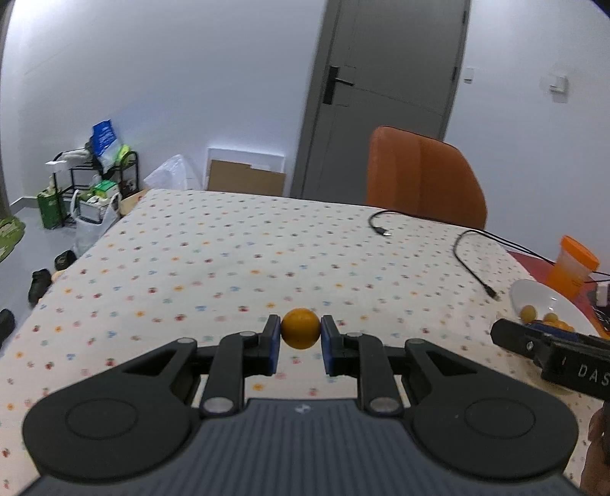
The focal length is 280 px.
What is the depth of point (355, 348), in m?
0.103
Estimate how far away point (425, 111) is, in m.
1.465
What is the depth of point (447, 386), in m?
0.062
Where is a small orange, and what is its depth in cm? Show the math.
Location: (299, 324)
Endpoints: (300, 308), (300, 349)
Apparent size = 349 - 308 = 41 px
True size ≈ 2.1 cm
Depth = focal length × true size / apparent size = 280 × 2.1 / 41 = 14.3 cm
